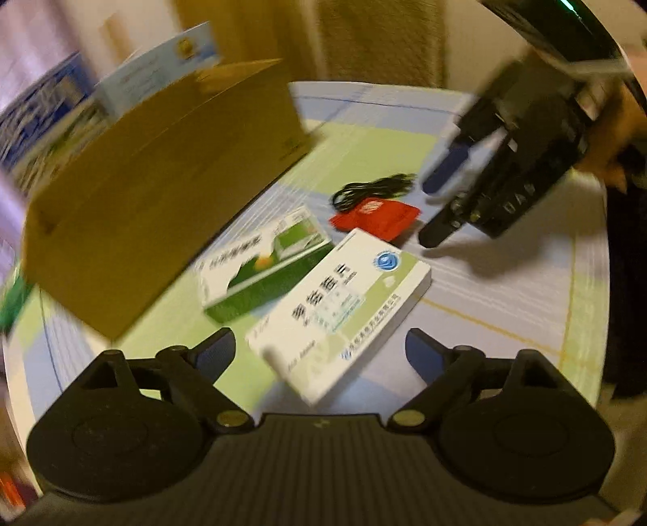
Give me the depth of pixel (165, 233). (in mm)
260
How far away does pixel (485, 244) sit from the point where this was shot, in mm?
227
What's the camera depth reading for pixel (416, 135), in mm?
350
Find how much deeper pixel (377, 230) is than pixel (347, 385) in this image. (in mm)
53
What's the distance from my viewpoint to pixel (73, 316), in mm?
202
For this image, is pixel (459, 314) less than 100 mm away from the camera?
No
